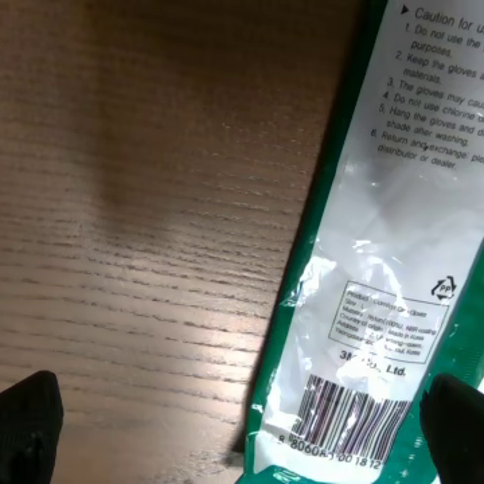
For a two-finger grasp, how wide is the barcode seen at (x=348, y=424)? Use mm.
about 36 mm
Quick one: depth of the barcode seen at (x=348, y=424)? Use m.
about 0.158 m
